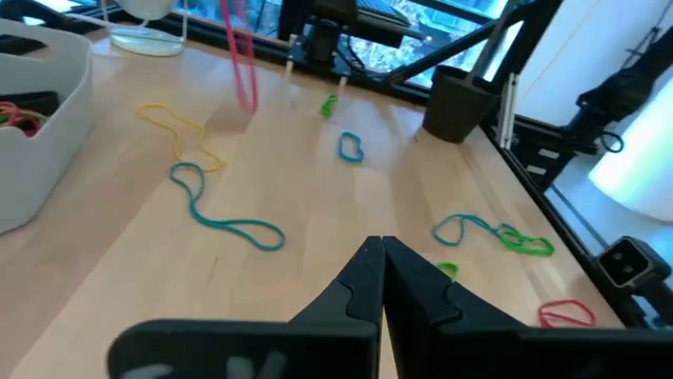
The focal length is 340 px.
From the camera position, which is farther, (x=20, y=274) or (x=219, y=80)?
(x=219, y=80)

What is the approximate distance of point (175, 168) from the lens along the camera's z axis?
1.090 feet

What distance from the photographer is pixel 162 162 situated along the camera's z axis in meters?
0.336

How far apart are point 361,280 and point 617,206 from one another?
3548mm

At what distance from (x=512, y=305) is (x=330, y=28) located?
21.24 inches

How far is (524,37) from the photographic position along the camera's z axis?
622 mm

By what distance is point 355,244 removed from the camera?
1.049ft

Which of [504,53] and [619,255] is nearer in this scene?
[619,255]

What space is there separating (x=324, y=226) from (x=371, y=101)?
38.4 cm

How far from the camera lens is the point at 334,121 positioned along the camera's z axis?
1.730 feet

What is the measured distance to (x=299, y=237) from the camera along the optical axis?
306 millimetres

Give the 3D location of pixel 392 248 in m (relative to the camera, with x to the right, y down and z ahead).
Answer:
(0.015, 0.016, 0.095)

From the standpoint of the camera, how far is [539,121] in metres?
0.786

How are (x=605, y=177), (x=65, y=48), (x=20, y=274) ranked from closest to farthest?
(x=20, y=274) < (x=65, y=48) < (x=605, y=177)

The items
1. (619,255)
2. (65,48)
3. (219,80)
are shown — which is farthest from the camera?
(219,80)

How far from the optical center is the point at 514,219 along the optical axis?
1.458 ft

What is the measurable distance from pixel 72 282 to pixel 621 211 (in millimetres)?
3532

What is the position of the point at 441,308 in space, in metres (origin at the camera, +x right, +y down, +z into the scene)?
(0.018, 0.021, 0.062)

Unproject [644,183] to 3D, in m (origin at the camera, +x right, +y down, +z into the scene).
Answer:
(2.271, -0.070, 2.512)

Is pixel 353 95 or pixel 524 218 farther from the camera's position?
pixel 353 95

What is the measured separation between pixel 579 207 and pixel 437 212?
280.8 centimetres

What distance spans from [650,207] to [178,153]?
3.260 m

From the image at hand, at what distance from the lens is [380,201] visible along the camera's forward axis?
390mm
